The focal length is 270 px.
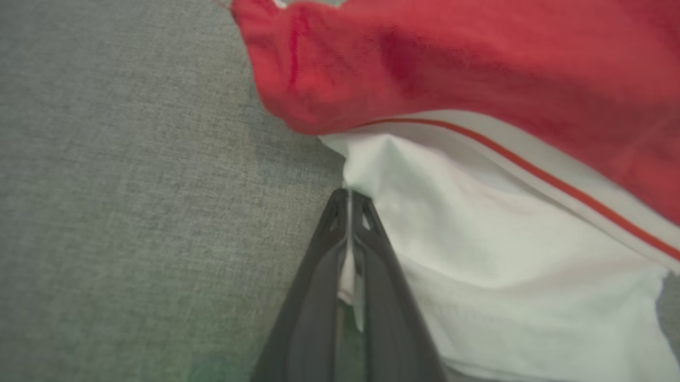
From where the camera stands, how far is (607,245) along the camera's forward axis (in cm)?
10.0

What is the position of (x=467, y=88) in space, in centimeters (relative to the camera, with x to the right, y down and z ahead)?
(3.7, -3.0, 7.4)

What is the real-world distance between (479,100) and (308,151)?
0.06 metres

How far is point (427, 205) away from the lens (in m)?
0.09

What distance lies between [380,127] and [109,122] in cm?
9.9

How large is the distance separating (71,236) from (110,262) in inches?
0.61

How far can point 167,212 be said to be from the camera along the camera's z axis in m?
0.08

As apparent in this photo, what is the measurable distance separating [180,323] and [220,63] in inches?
3.96

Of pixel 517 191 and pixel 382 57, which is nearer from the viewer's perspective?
pixel 382 57

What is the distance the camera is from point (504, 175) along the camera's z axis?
0.10 meters

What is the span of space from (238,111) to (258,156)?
22mm

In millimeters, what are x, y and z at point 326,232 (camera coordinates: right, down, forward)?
(-4, 12, 79)

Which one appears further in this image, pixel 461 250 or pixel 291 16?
pixel 461 250

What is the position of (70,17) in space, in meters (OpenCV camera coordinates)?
(-0.129, -0.082, 0.115)

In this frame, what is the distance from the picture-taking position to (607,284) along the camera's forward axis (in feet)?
0.30

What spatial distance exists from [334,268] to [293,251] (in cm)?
2.0

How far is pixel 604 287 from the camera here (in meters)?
0.09

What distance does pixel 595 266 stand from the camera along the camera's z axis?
0.10 meters

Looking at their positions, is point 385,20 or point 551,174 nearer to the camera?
point 385,20

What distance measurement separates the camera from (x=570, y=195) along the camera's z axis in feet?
0.33

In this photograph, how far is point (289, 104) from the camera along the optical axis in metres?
0.07
